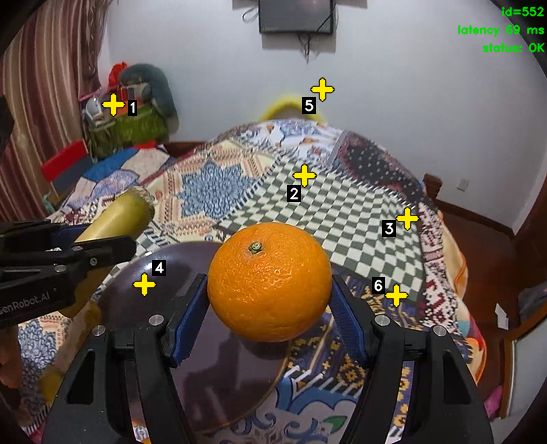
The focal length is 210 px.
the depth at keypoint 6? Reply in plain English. 0.194 metres or so.
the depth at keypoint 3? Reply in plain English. That's 0.287 metres.
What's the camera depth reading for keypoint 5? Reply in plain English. Maybe 0.989 metres.
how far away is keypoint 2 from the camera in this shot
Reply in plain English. The depth is 0.345 metres.
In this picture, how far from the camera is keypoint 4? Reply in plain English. Keypoint 4 sits about 0.190 metres away.
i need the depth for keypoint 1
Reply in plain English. About 1.011 metres from the camera.
